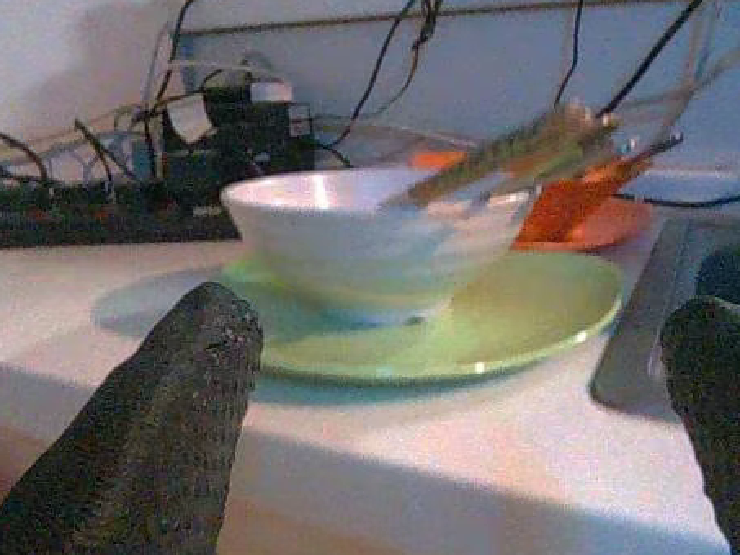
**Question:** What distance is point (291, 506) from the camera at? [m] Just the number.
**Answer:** 0.241

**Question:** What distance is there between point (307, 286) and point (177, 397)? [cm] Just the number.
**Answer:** 23.7

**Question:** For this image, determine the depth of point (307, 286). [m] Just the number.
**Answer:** 0.310

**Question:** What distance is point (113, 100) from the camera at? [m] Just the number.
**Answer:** 0.820

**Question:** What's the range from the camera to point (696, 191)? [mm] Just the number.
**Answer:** 621

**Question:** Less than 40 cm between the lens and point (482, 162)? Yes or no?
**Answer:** yes

